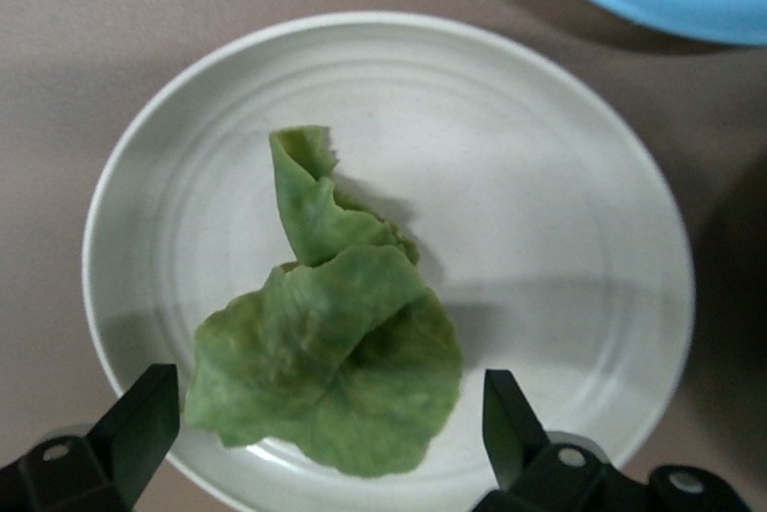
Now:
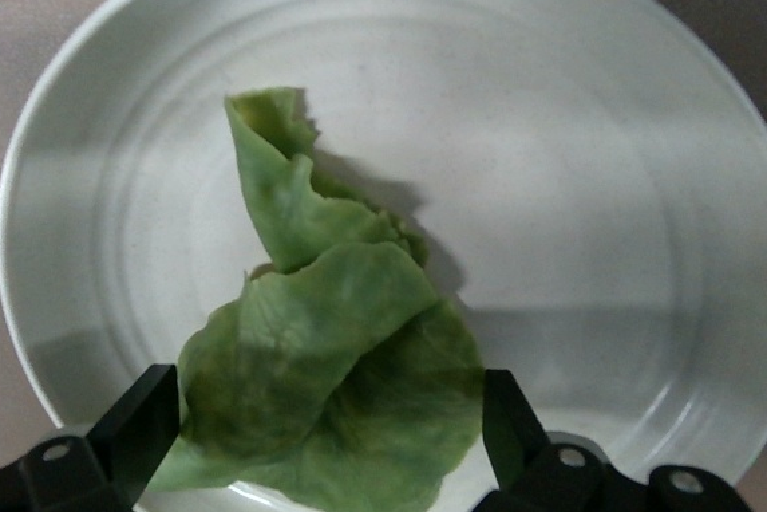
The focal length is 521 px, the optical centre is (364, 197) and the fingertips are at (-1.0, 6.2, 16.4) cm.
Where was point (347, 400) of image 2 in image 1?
[351, 371]
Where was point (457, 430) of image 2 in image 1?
[440, 398]
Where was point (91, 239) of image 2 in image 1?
[151, 243]
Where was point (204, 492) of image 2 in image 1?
[232, 453]
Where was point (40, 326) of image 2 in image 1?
[107, 309]
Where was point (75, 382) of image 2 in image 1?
[129, 353]
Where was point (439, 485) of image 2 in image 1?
[426, 447]
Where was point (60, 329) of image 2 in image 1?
[121, 311]
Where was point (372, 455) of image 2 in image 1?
[372, 416]
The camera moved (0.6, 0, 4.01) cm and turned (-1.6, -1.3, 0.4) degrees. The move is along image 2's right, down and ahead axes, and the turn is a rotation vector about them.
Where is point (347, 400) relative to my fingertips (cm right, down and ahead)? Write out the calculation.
Match in image 1: (351, 371)
Lens distortion: small
Without the rotation = (351, 371) rotated by (1.6, 1.3, -0.4) degrees = (364, 355)
Disparity in y = 355 - 400 = -45 px
Pixels from centre = 355 - 197 = 158 px
Depth = (focal length · move down - pixels from centre · move ahead) / disparity = (521 · 0 - 158 · 4.01) / (-45) = (0 - 633.58) / (-45) = -633.58 / (-45) = 14.1 cm
Right of the camera = (x - centre x) · depth / focal length = (347 - 364) · 14.1 / 521 = -0.5 cm
Down from the camera = (y - centre y) · depth / focal length = (400 - 197) · 14.1 / 521 = 5.5 cm
Offset = (right, down, depth) - fingertips = (-0.5, 5.5, 14.1) - (-1.0, 6.2, 16.4) = (0.5, -0.7, -2.3) cm
Would closing now pinch that exact spot? yes
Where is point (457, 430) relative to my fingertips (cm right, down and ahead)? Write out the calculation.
Match in image 1: (440, 398)
Lens distortion: small
Without the rotation = (440, 398) rotated by (1.6, 1.3, -0.4) degrees = (453, 382)
Disparity in y = 382 - 430 = -48 px
Pixels from centre = 382 - 197 = 185 px
Depth = (focal length · move down - pixels from centre · move ahead) / disparity = (521 · 0 - 185 · 4.01) / (-48) = (0 - 741.85) / (-48) = -741.85 / (-48) = 15.5 cm
Right of the camera = (x - centre x) · depth / focal length = (457 - 364) · 15.5 / 521 = 2.8 cm
Down from the camera = (y - centre y) · depth / focal length = (430 - 197) · 15.5 / 521 = 6.9 cm
Offset = (right, down, depth) - fingertips = (2.8, 6.9, 15.5) - (-1.0, 6.2, 16.4) = (3.8, 0.7, -0.9) cm
Would closing now pinch that exact spot? maybe
